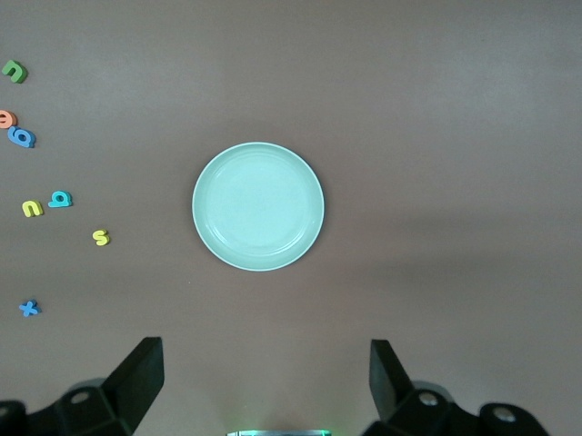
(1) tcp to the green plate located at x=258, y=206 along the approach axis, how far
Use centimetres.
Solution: 39.3 centimetres.
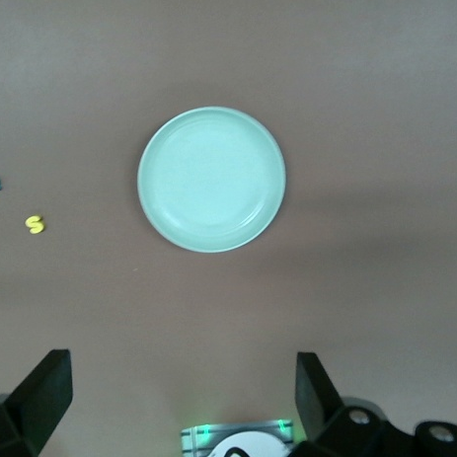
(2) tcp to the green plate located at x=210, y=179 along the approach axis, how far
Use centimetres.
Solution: 38.3 centimetres.
